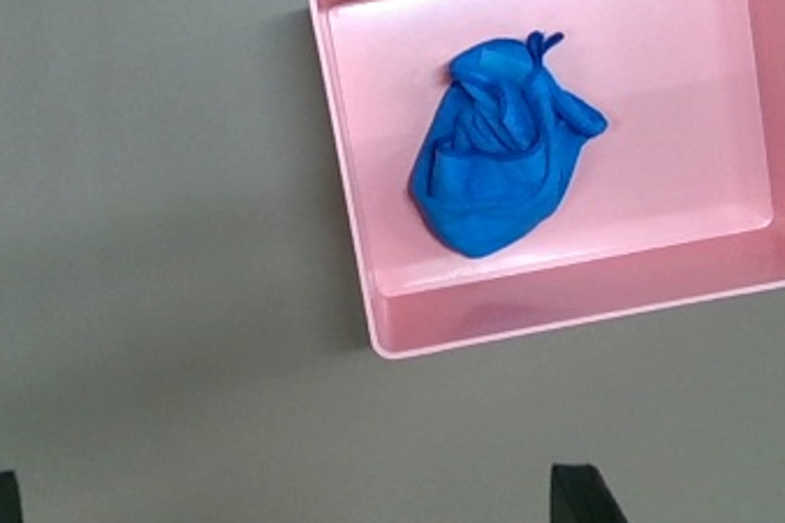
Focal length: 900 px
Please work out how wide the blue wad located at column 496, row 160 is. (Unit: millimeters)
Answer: Roughly 132 millimeters.
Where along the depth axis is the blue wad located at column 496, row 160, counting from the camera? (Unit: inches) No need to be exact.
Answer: Roughly 24 inches.
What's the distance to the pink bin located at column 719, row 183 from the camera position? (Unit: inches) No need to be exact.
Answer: Roughly 26 inches.
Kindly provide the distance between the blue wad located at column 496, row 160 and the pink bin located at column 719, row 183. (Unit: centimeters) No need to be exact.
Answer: Roughly 17 centimeters.
